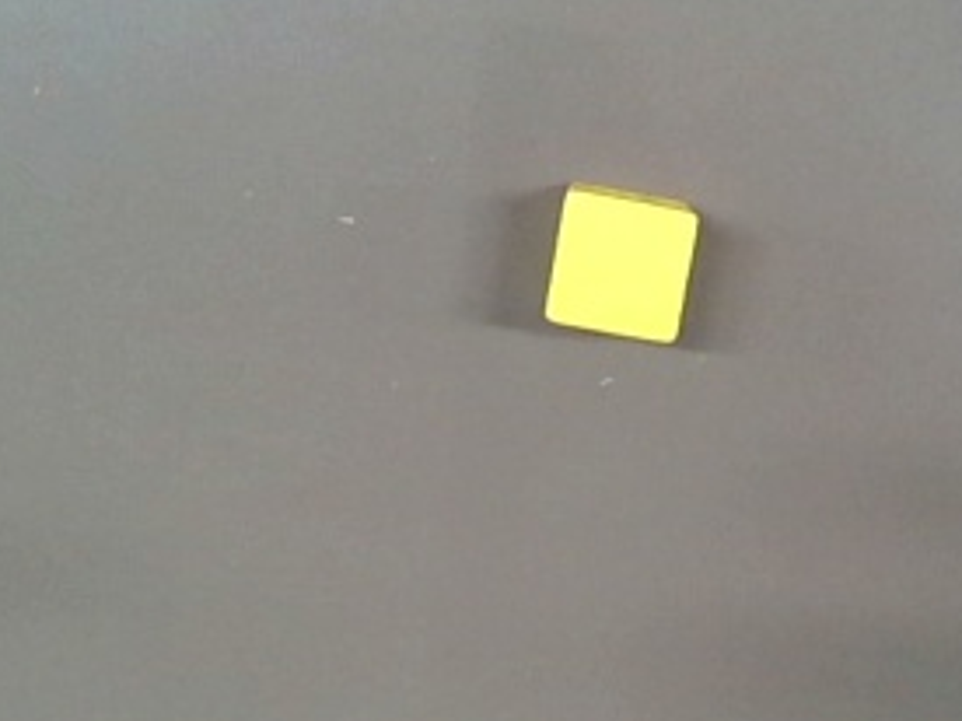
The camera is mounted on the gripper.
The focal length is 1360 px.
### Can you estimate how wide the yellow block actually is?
48 millimeters

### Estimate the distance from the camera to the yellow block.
500 millimeters

